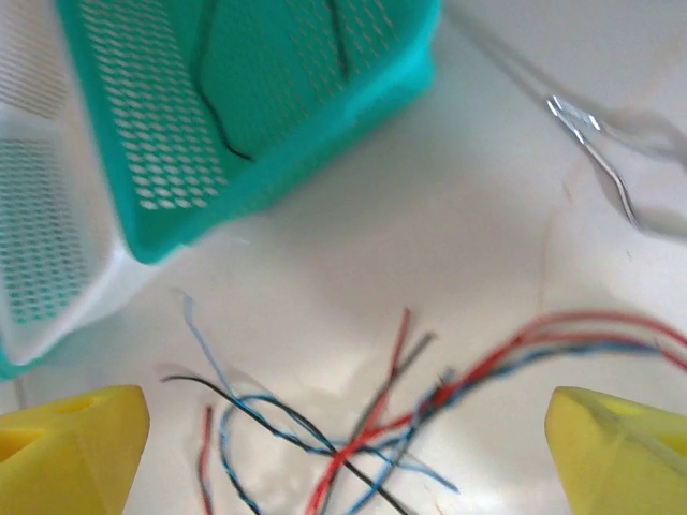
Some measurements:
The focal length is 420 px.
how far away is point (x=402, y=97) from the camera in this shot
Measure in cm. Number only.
25.6

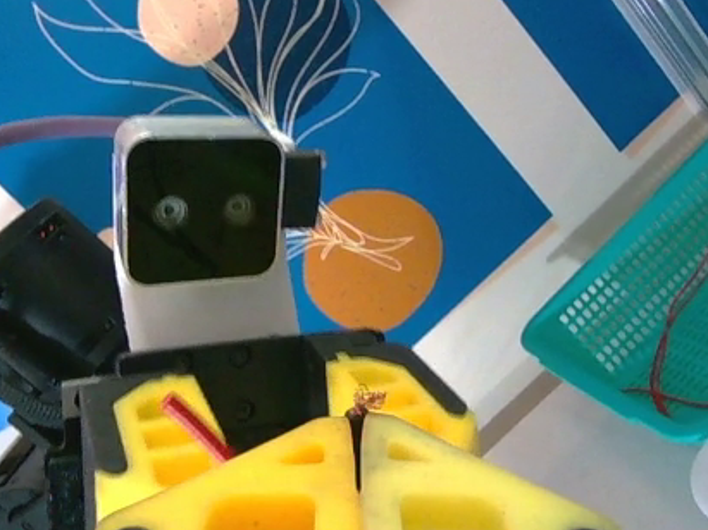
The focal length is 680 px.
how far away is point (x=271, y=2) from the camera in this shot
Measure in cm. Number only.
67.6

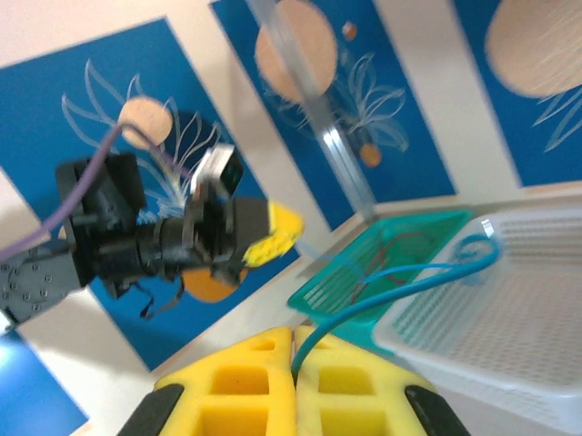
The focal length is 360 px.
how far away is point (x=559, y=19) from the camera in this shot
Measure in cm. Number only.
47.1

